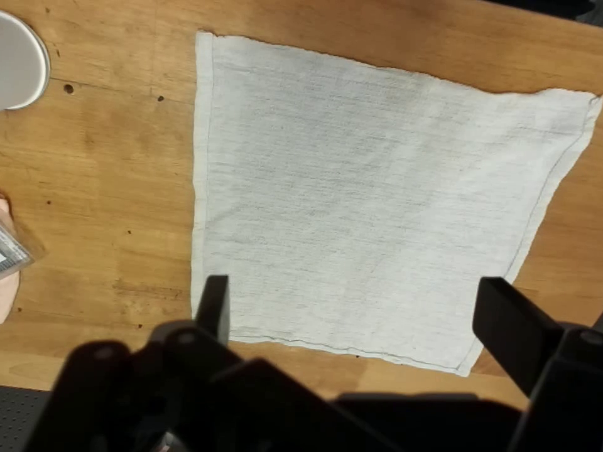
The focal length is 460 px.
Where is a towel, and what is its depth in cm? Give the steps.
Location: (365, 188)
Edges: (192, 181), (533, 236)
Size in pixels = √((533 − 192)² + (236 − 181)²) = 345 px
Actual size ≈ 41.0 cm
Depth = focal length × actual size / size in pixels = 460 × 41.0 / 345 = 54.7 cm
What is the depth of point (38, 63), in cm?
44.5
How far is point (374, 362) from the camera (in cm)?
66.8
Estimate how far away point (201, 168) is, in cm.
51.0
